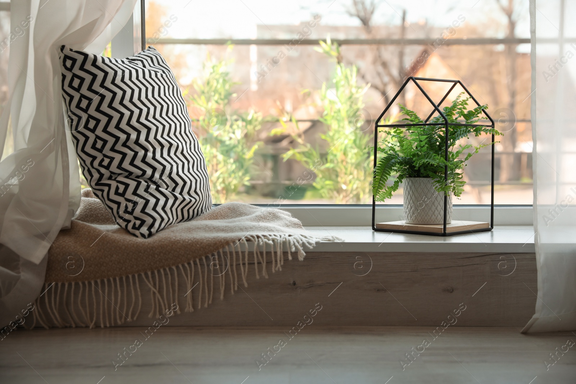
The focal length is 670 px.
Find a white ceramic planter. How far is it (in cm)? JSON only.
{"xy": [424, 202], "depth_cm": 137.9}
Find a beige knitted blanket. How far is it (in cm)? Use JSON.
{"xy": [161, 262], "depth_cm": 121.0}
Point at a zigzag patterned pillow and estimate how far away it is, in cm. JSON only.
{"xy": [134, 139], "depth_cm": 124.2}
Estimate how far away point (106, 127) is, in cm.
122.7
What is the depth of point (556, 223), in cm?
117.1
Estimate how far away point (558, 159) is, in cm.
117.5
